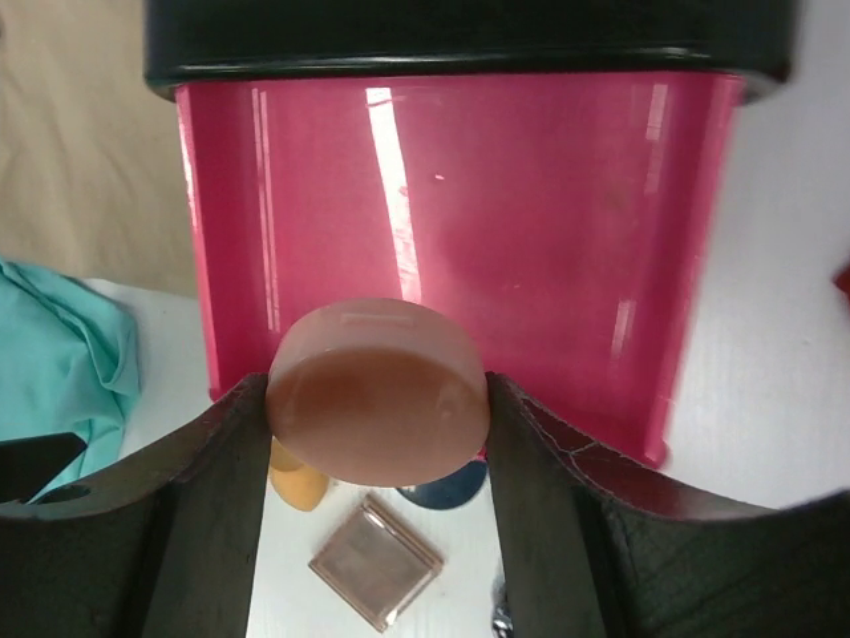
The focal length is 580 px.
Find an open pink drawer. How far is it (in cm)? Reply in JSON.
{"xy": [461, 173], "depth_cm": 20.6}
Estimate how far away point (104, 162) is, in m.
0.381
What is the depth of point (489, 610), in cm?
36.1
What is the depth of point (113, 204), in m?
0.385
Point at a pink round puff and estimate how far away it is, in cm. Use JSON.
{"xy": [377, 388], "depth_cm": 12.8}
